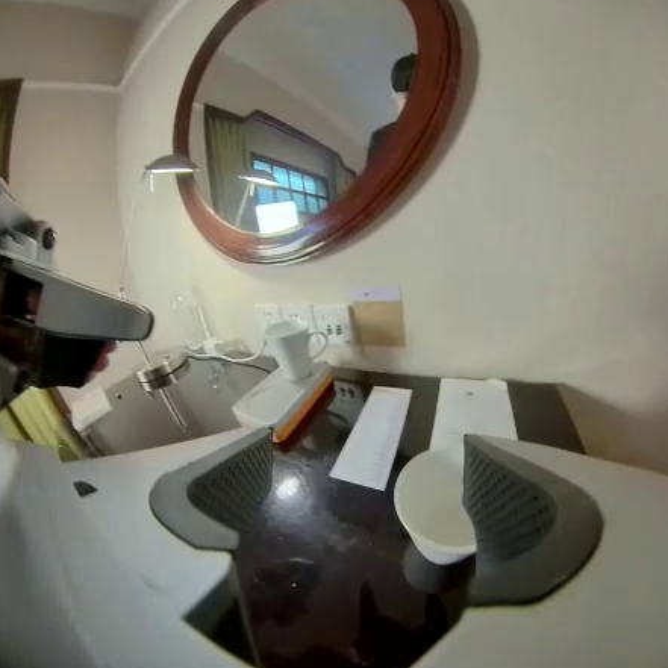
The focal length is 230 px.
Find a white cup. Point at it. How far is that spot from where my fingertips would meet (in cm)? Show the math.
Where the fingertips would meet: pixel (352, 425), depth ≈ 10.7 cm
White cup: pixel (287, 338), depth ≈ 36.1 cm
Ahead = object depth - fingertip depth = 36.1 - 10.7 = 25.4 cm
Right of the fingertips ≈ -12.3 cm
Down from the fingertips ≈ -2.0 cm
Total distance = √(ahead² + right² + down²) = √(25.4² + (-12.3)² + (-2.0)²) = 28.3 cm
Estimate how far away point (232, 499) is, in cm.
5.7
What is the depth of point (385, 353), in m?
0.46
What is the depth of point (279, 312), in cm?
53.2
